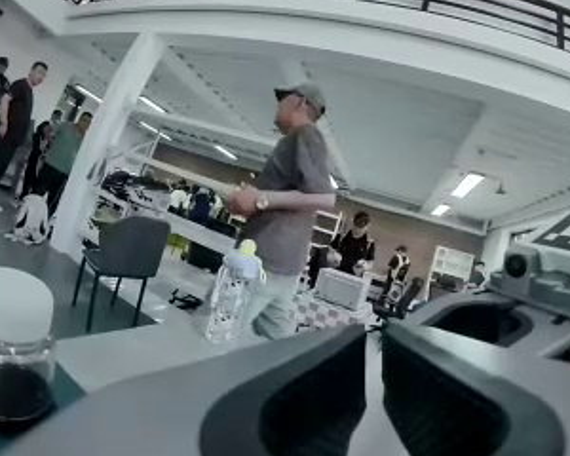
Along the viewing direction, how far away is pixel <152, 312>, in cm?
267.7 cm
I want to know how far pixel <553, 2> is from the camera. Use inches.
56.5 in
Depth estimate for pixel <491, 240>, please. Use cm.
432.2 cm
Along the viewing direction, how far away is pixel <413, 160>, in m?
3.853 m
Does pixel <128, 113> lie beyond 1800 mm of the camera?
yes
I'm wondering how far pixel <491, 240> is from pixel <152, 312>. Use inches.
203.8 in
